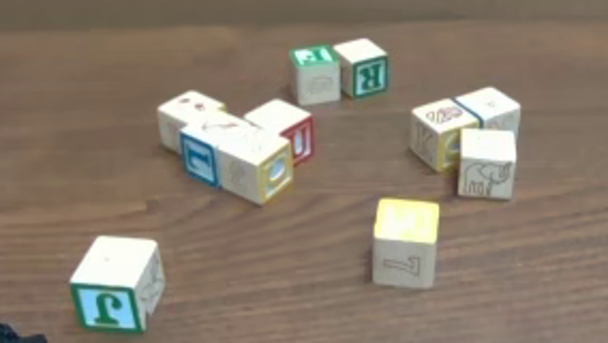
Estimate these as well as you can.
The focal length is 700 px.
Width across the green-lettered cube at (118, 277), please. A rough figure will do.
Answer:
41 mm.
the depth at the green-lettered cube at (118, 277)? A rough figure will do.
Answer:
301 mm.
